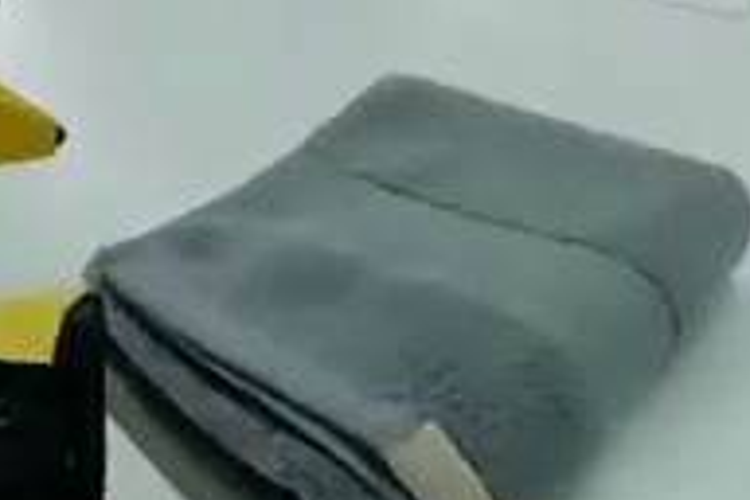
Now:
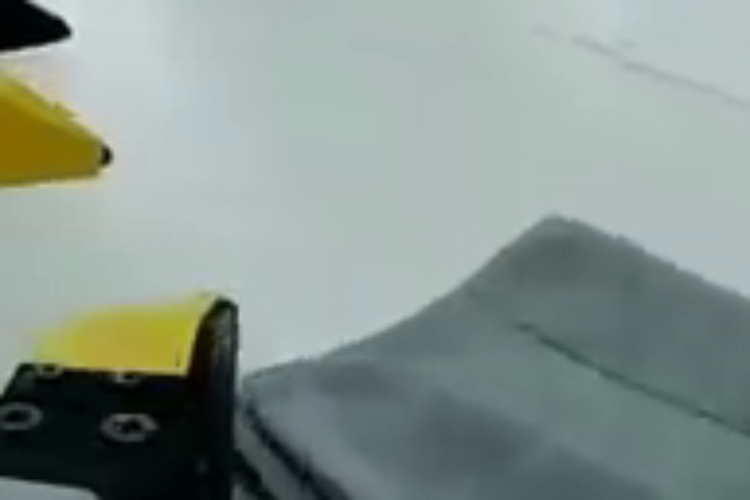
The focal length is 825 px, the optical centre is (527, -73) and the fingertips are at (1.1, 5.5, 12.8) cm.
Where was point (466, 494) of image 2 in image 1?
[308, 324]
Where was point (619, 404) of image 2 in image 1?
[463, 234]
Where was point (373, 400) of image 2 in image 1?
[220, 256]
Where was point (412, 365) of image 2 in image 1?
[256, 222]
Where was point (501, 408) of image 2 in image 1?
[343, 246]
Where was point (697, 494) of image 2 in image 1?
[549, 312]
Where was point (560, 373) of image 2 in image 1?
[401, 212]
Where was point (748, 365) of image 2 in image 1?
[597, 188]
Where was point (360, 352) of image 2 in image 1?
[207, 215]
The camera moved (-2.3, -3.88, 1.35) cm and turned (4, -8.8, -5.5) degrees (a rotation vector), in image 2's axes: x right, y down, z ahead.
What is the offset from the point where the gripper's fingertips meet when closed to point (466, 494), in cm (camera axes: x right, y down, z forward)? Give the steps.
Same point in image 1: (308, 324)
Lens distortion: too large to triangulate
Depth ≈ 19.1 cm
Right of the camera ≈ -1.7 cm
Down from the camera ≈ 15.9 cm
From the fingertips = (right, down, depth) - fingertips = (-1.7, 15.9, 19.1) - (1.1, 5.5, 12.8) = (-2.8, 10.4, 6.3) cm
Between the fingers? no
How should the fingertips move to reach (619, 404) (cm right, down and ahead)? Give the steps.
Same point in image 1: (463, 234)
Lens distortion: too large to triangulate
Depth ≈ 23.5 cm
Right of the camera ≈ 3.0 cm
Down from the camera ≈ 15.5 cm
From the fingertips = (right, down, depth) - fingertips = (3.0, 15.5, 23.5) - (1.1, 5.5, 12.8) = (1.9, 10.0, 10.7) cm
Between the fingers? no
